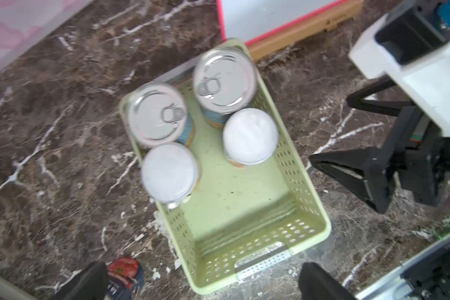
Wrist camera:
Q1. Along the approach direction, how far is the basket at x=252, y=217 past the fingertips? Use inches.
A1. Around 8.5 in to go.

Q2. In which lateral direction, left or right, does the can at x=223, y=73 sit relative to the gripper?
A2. My answer: right.

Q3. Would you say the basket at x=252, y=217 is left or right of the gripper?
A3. right

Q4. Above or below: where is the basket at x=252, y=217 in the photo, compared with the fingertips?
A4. In the photo, the basket at x=252, y=217 is above the fingertips.

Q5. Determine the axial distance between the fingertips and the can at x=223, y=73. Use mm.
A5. Approximately 223 mm.

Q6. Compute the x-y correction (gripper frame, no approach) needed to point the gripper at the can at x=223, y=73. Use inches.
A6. Aligning the claw with the can at x=223, y=73 in the gripper frame takes 1.1 in to the right and 2.3 in up.

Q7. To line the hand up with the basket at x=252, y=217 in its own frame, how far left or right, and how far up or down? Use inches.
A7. Move 3.5 in to the right and 6.5 in down.

